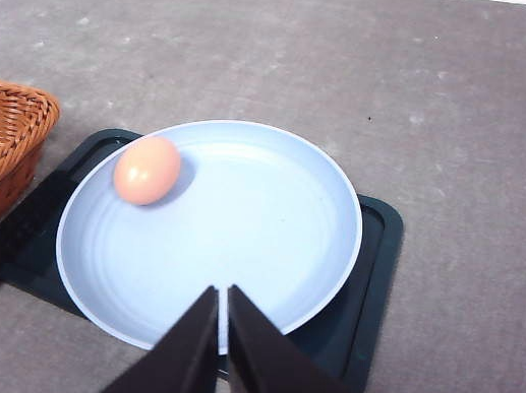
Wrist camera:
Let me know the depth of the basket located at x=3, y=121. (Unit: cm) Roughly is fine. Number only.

38

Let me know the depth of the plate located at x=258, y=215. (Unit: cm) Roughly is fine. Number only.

33

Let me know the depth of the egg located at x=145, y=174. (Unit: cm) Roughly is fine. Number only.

32

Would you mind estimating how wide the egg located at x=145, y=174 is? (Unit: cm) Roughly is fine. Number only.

6

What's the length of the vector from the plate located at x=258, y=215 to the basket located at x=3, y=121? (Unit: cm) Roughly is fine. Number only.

22

